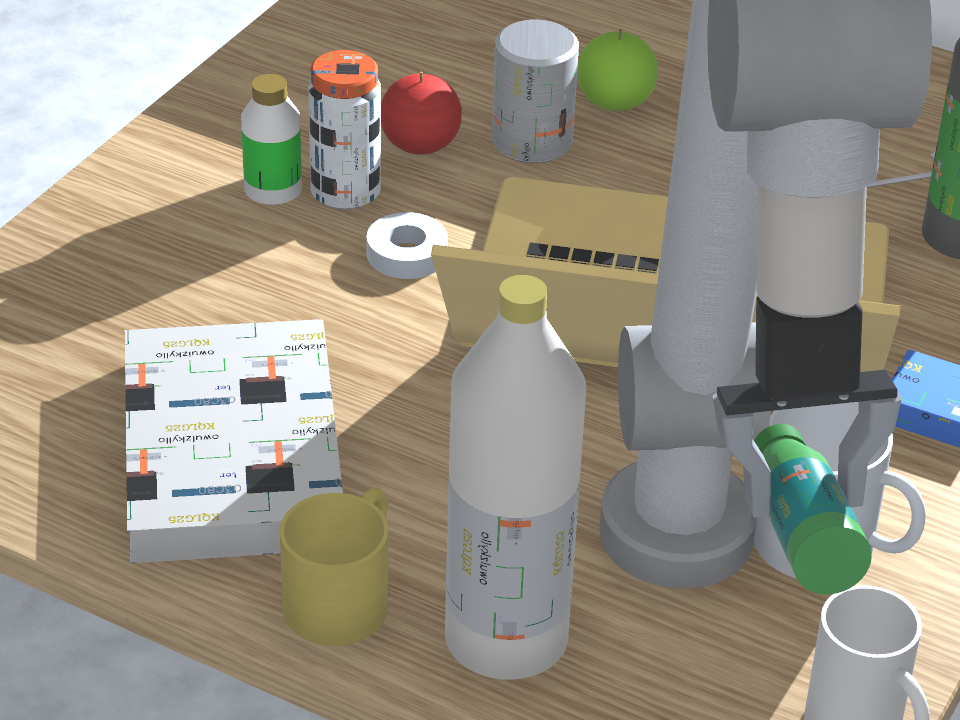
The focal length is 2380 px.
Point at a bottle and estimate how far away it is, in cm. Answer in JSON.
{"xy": [271, 143], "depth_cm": 204.3}
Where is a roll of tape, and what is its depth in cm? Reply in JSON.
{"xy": [401, 233], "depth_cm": 203.9}
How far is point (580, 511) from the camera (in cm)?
179.4
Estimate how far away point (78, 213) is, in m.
2.067
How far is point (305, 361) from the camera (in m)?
1.869
